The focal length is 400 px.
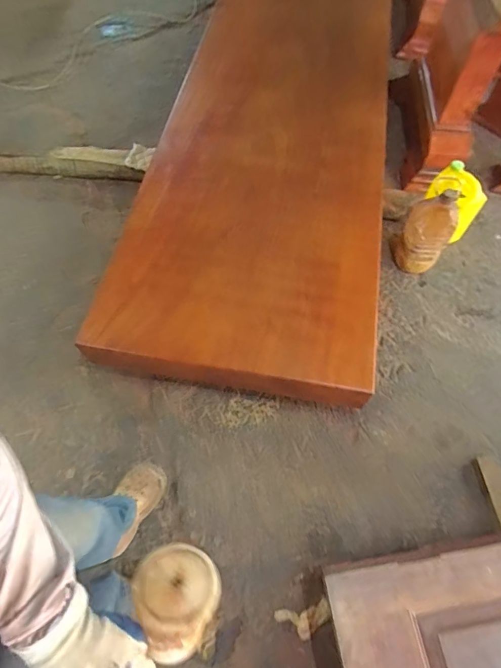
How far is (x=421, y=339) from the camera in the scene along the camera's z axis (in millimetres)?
1477

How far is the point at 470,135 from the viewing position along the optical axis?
1.62m

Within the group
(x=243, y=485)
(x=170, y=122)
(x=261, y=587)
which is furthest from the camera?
(x=170, y=122)

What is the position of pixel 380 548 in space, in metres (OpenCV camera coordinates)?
(0.378, 0.624, 1.175)

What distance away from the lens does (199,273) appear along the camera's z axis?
133.3cm

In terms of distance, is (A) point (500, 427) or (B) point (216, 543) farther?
(A) point (500, 427)

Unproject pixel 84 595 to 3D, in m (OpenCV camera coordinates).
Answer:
(-0.169, 0.268, 0.413)

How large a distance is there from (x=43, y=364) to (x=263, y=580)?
1.01m

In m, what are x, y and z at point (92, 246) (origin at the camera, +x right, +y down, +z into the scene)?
(-0.641, -0.355, 1.645)

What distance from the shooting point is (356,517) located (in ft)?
3.99

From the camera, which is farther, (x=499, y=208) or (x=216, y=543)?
(x=499, y=208)

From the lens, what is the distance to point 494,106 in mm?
1916

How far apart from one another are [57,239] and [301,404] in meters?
1.24

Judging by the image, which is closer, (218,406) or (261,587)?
(261,587)

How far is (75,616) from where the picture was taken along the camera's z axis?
0.40 m

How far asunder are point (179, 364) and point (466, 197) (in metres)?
1.15

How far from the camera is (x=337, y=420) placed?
133.2cm

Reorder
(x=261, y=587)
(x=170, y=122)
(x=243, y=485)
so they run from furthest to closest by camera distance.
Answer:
(x=170, y=122)
(x=243, y=485)
(x=261, y=587)

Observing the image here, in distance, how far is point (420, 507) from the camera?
1.22 m

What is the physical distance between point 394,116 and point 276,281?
55.30 inches

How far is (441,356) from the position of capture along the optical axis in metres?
1.44

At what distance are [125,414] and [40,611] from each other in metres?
1.01

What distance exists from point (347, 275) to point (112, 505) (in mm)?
981
